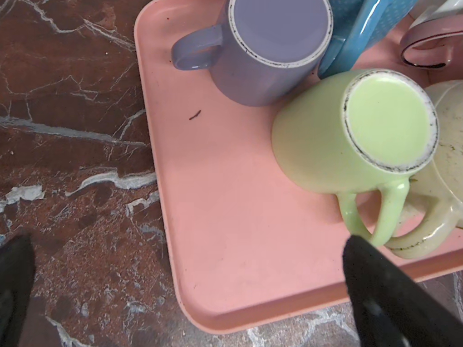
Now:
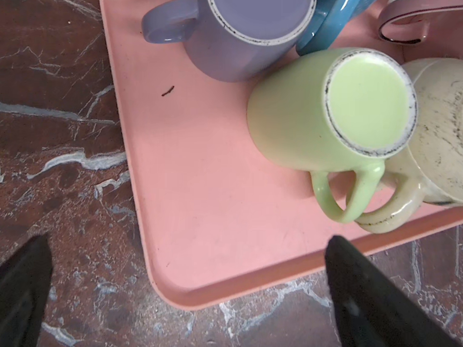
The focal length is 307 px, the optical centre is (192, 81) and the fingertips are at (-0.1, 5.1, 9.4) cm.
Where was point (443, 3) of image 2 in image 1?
out of view
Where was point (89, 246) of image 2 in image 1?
[119, 263]
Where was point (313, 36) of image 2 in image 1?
[333, 61]
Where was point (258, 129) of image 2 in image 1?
[283, 152]
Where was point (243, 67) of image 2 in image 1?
[266, 91]
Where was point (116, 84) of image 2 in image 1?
[148, 108]
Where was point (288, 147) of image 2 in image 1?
[313, 169]
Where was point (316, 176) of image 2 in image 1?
[343, 200]
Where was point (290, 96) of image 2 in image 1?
[311, 117]
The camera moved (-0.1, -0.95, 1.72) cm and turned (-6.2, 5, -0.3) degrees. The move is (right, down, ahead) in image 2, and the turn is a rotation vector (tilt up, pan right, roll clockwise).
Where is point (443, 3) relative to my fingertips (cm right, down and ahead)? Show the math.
Same point in image 1: out of view, so can't triangulate
Depth by eye: about 22.6 cm
Right of the camera: about 18.6 cm
Down from the camera: about -5.4 cm
From the fingertips = (right, down, depth) - fingertips = (18.6, -5.4, 22.6) - (-0.1, 5.1, 9.4) = (18.7, -10.5, 13.2) cm
Would closing now pinch that exact spot? no
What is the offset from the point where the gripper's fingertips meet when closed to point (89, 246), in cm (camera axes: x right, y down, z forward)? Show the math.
Same point in image 1: (119, 263)
Lens distortion: small
Corrected for the turn = (119, 263) rotated by (6.2, -5, 0.3) degrees = (94, 224)
Disparity in y = 224 - 246 = -22 px
Pixels from centre = 224 - 81 = 143 px
Depth = (focal length * move down - pixels from centre * move ahead) / disparity = (307 * (-0.95) - 143 * 1.72) / (-22) = (-291.65 - 245.96) / (-22) = -537.61 / (-22) = 24.4 cm
Right of the camera: about -8.3 cm
Down from the camera: about 12.2 cm
From the fingertips = (right, down, depth) - fingertips = (-8.3, 12.2, 24.4) - (-0.1, 5.1, 9.4) = (-8.2, 7.1, 15.0) cm
Would closing now pinch that exact spot? no
